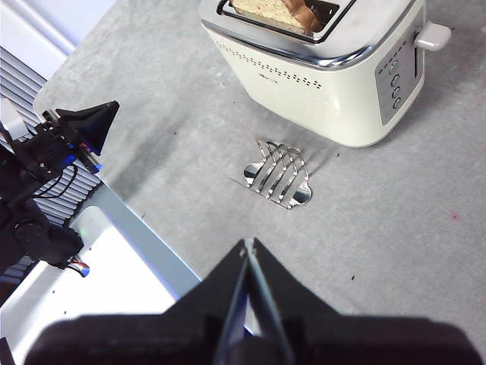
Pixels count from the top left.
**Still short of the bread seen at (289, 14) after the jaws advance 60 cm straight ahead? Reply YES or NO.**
NO

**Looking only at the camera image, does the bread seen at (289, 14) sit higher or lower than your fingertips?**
higher

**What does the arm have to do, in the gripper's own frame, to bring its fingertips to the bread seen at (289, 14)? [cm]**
3.9 cm right, 10.2 cm up and 26.8 cm forward

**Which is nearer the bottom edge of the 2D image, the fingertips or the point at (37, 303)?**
the point at (37, 303)

